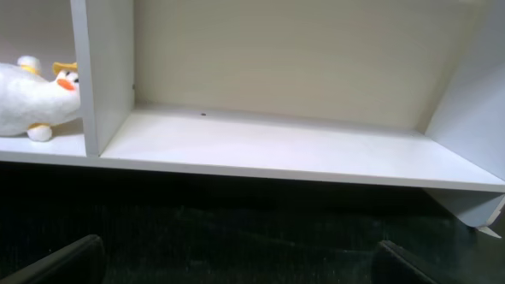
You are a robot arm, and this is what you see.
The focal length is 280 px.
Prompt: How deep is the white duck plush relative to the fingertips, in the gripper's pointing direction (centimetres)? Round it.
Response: 20

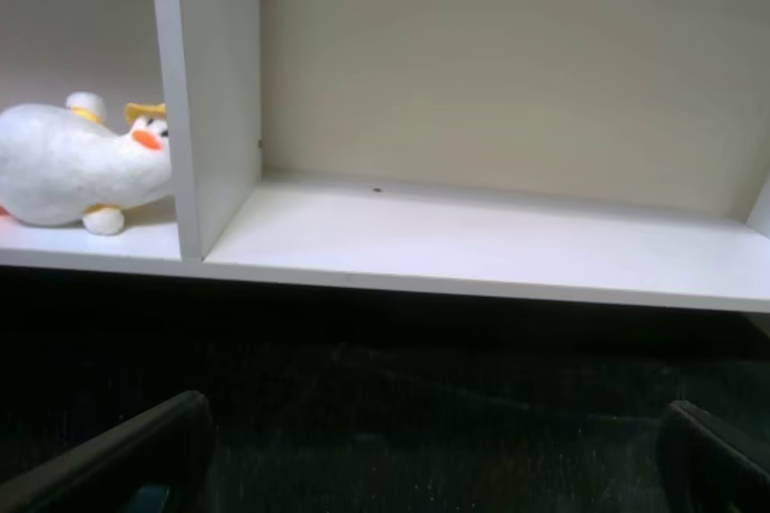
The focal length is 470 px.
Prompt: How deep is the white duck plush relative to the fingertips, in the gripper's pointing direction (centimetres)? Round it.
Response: 20

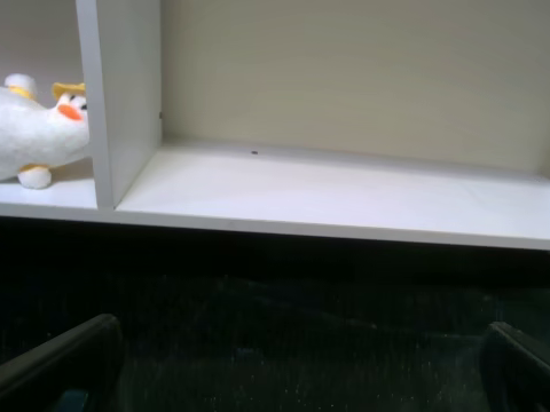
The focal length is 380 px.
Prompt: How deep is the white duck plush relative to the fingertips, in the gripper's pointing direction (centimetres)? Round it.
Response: 20

